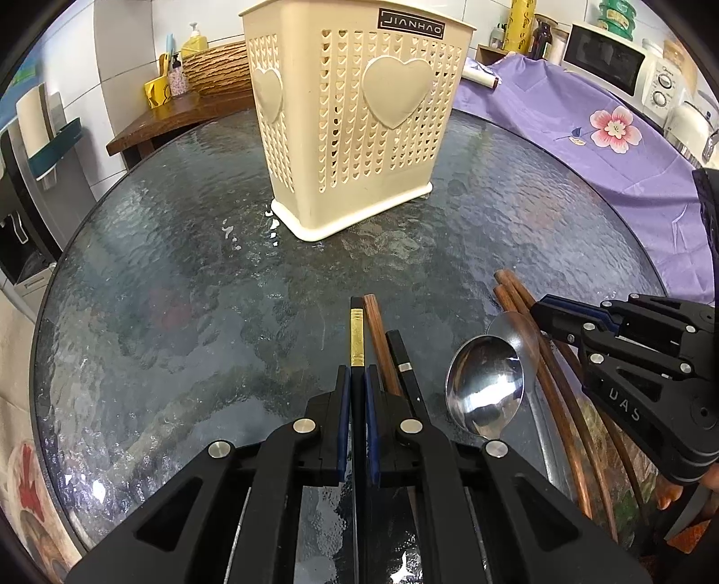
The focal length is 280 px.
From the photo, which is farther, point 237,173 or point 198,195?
point 237,173

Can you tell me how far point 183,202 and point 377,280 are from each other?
0.205m

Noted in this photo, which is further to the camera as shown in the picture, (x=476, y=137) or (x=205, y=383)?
(x=476, y=137)

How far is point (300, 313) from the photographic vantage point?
0.504ft

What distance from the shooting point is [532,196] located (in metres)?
0.256

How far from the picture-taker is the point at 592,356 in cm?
8.8

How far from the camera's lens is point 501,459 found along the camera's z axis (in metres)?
0.060

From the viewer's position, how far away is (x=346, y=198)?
17.7 cm

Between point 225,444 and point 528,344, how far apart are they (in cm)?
15.8

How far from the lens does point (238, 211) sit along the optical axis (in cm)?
20.5

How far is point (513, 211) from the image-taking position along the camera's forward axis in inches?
9.11

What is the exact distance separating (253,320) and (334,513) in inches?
4.35

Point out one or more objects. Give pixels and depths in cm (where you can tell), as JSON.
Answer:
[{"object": "gold band", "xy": [356, 341]}, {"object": "cream basket", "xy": [354, 134], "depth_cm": 13.8}, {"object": "silver ring", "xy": [405, 368]}, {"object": "round glass table", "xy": [179, 291]}, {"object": "brown wooden chopstick", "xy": [380, 341], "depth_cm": 14.2}]

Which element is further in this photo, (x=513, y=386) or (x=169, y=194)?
(x=169, y=194)

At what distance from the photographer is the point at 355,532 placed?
9.0 centimetres

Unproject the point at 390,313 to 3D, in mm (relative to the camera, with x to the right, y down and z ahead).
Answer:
(18, 6, 157)

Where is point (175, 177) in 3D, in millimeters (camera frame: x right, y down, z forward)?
(-214, -145, 245)

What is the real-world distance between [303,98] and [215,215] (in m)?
0.139
